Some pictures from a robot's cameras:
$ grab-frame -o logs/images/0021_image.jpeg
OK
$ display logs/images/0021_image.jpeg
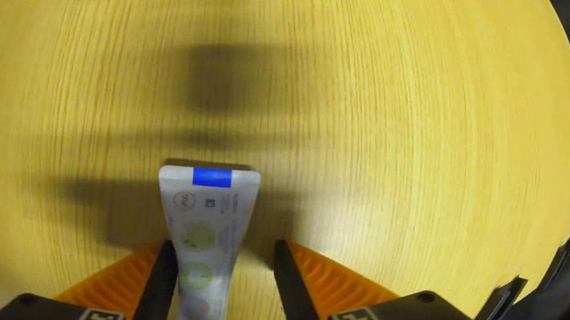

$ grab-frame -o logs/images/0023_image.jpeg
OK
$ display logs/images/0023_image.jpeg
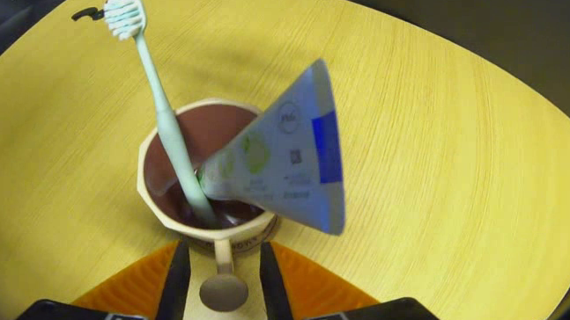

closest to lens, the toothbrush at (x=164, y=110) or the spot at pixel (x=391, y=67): toothbrush at (x=164, y=110)
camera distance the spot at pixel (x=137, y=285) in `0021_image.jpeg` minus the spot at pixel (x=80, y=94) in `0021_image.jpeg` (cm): -3.7
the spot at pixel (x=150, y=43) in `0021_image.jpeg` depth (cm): 13.6
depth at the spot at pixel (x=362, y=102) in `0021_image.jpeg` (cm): 15.6
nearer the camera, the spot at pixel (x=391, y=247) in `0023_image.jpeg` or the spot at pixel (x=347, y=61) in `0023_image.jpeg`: spot at pixel (x=391, y=247) in `0023_image.jpeg`
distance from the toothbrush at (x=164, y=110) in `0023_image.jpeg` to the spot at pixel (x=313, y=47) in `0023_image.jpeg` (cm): 23.0
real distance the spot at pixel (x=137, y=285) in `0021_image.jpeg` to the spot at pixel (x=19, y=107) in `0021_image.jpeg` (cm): 15.1
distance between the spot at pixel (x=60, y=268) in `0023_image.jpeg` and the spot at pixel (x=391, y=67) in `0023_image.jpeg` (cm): 40.6
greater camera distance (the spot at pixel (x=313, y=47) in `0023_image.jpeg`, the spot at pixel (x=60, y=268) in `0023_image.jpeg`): spot at pixel (x=313, y=47) in `0023_image.jpeg`
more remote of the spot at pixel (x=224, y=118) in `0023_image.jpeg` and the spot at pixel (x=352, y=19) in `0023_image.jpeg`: spot at pixel (x=352, y=19) in `0023_image.jpeg`
